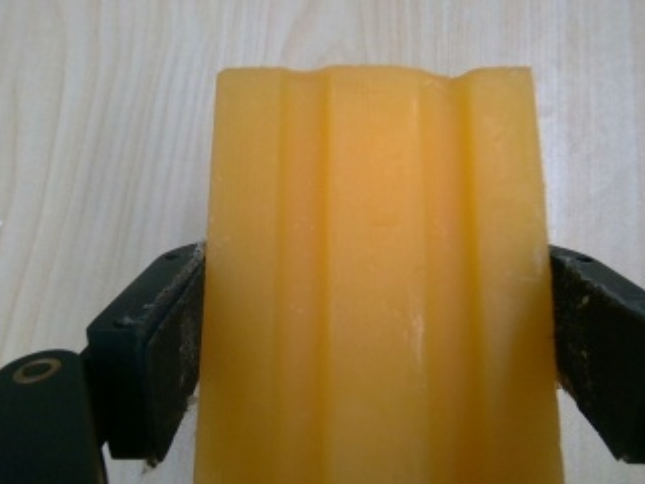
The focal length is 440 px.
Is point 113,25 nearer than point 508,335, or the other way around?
point 508,335

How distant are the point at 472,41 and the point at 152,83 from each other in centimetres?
14.2

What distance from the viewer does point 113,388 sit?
0.066 meters

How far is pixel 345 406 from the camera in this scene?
0.072 m

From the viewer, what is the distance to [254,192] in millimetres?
80

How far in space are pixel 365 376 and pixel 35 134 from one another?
0.622 ft

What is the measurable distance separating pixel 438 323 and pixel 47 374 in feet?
0.198

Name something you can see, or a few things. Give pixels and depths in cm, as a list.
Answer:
- orange block [373, 283]: 7.5 cm

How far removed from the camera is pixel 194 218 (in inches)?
7.15

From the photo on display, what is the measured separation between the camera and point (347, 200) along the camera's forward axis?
0.255 feet

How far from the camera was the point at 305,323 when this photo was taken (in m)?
0.075

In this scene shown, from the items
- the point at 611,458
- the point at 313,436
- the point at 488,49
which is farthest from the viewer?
the point at 488,49

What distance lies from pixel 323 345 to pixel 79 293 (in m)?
0.143

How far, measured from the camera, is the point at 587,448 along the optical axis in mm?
160

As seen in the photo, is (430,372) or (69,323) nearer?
(430,372)

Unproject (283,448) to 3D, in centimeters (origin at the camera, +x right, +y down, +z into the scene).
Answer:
(-0.6, 3.4, 7.2)

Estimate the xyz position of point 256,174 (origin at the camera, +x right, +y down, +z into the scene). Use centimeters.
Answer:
(-1.2, -1.2, 8.0)

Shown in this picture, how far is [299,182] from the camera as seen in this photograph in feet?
0.261
